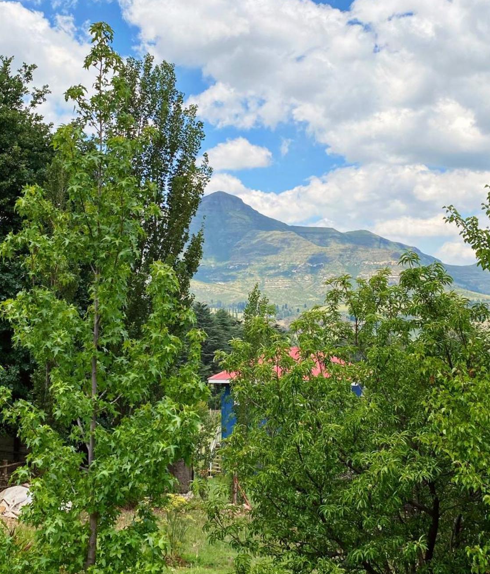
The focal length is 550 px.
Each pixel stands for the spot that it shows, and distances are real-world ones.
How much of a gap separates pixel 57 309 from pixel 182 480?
16.4 meters

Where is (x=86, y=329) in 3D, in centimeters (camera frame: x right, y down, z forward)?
(-182, 49, 644)

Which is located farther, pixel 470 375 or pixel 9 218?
pixel 9 218

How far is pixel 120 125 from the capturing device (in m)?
7.05

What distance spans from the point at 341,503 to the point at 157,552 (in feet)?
7.86

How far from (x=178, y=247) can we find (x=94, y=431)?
12904mm

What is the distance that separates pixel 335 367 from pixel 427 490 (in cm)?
191

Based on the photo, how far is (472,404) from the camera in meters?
5.64

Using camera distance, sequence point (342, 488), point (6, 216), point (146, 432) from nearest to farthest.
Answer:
point (146, 432)
point (342, 488)
point (6, 216)

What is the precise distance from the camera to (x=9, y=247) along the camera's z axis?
6.23 metres

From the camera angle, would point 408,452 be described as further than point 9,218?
No

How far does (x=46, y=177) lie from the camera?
1815 cm

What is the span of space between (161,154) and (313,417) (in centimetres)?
1456

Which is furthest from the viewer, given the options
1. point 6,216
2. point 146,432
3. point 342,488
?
point 6,216

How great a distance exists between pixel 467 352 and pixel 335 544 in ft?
10.0

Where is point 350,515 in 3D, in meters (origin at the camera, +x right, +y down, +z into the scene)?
(1.31, 2.84, 6.74)

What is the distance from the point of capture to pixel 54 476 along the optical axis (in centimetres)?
580

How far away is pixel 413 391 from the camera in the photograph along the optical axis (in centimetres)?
709

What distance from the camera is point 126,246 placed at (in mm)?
6486

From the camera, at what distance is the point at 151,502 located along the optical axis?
19.6 ft

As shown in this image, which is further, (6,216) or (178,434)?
(6,216)

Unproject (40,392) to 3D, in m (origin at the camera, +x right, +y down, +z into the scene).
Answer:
(-5.60, 2.90, 15.35)

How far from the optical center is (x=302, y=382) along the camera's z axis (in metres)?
7.06
